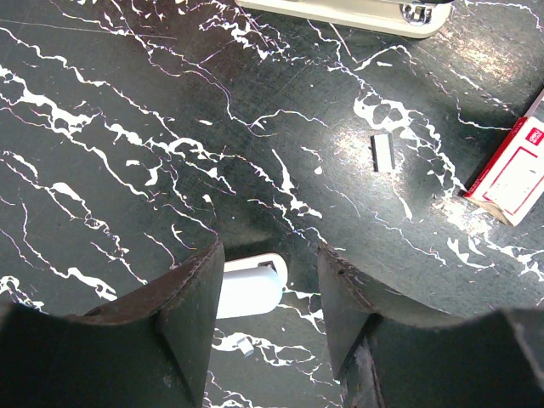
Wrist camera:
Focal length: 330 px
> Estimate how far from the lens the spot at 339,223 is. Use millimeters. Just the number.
258
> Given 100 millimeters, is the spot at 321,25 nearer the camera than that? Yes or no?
no
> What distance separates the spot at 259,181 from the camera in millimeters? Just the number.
260
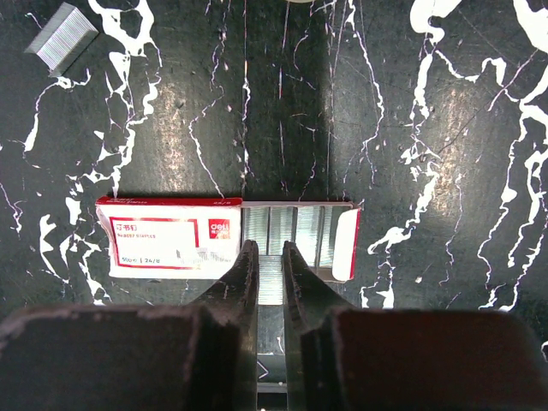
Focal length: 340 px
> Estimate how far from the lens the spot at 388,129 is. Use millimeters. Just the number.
151
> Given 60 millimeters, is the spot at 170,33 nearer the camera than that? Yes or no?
no
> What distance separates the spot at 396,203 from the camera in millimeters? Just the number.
163
